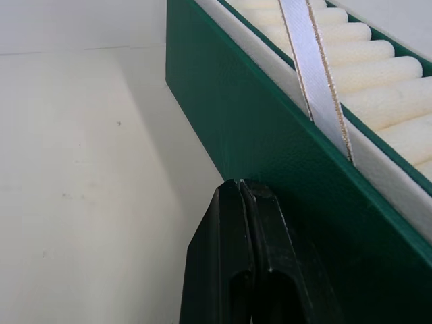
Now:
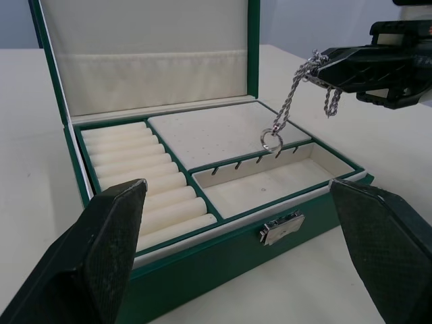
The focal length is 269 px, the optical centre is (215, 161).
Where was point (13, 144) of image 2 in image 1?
[59, 56]
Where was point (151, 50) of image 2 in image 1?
out of view
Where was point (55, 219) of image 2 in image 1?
[170, 214]
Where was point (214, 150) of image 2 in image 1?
out of view
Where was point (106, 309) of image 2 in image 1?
on the gripper
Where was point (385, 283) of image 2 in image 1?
on the gripper
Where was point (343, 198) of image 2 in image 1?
on the gripper
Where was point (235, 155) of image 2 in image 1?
out of view
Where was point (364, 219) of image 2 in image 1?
on the gripper
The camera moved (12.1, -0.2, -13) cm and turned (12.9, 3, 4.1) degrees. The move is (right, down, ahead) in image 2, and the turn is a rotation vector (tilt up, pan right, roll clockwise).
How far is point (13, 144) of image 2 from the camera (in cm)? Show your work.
In image 1: (59, 56)
Lens distortion: small
With the camera's turn undone = (59, 56) rotated by (-12.9, -3, -4.1) degrees = (44, 130)
Parallax in x = 44 − 13 = 31 px
Pixels from centre = 44 − 215 = -171 px
Depth = (focal length × move right − pixels from centre × move ahead) ÷ parallax = (269 × 12.1 − (-171) × (-13)) ÷ 31 = (3254.9 − 2223) ÷ 31 = 1031.9 ÷ 31 = 33.3 cm
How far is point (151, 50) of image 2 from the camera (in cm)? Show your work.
In image 1: out of view, so can't triangulate
Depth ≈ 27.4 cm
